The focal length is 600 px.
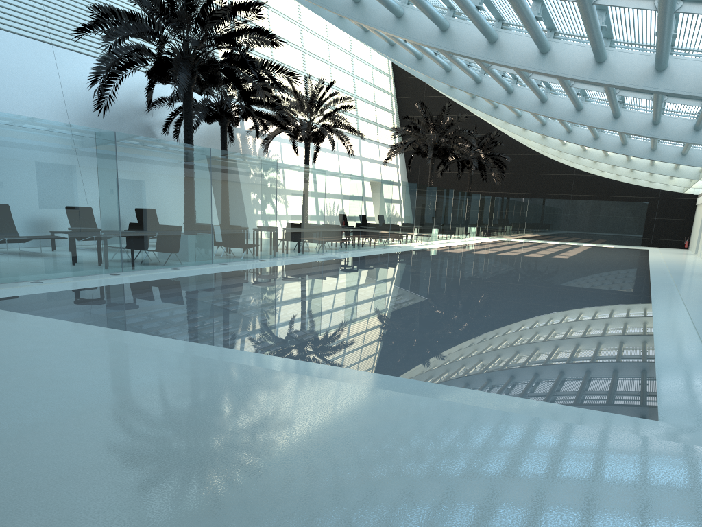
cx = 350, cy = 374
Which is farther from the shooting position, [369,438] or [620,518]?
[369,438]

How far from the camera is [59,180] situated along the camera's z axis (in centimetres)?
1043

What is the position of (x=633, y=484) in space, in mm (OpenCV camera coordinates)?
(1617, 630, 3426)

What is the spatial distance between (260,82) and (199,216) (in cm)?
328

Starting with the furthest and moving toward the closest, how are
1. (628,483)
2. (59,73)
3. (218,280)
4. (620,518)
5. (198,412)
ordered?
(59,73), (218,280), (198,412), (628,483), (620,518)

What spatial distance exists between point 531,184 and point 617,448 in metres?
39.5

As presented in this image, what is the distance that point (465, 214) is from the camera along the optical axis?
33921 millimetres

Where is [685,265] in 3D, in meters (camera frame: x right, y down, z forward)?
(12.26, -3.99, 21.93)

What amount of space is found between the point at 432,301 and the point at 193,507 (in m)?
8.05

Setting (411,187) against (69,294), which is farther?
(411,187)

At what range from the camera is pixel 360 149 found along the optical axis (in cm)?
3634

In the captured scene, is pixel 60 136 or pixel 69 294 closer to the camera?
pixel 69 294

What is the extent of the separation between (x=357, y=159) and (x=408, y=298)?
91.2 feet

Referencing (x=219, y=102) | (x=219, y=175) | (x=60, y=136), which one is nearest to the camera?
(x=60, y=136)

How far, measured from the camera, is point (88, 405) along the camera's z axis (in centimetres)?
430

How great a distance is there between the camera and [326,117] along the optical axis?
25.3 m

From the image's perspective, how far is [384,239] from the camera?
78.4ft

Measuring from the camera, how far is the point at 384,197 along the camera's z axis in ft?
76.3

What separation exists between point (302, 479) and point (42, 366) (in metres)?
3.17

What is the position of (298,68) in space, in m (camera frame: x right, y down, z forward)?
(-2.66, -15.51, 30.28)

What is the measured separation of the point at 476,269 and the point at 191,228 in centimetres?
795

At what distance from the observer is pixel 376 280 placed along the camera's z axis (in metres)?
13.1

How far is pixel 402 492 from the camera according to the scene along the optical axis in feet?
10.5
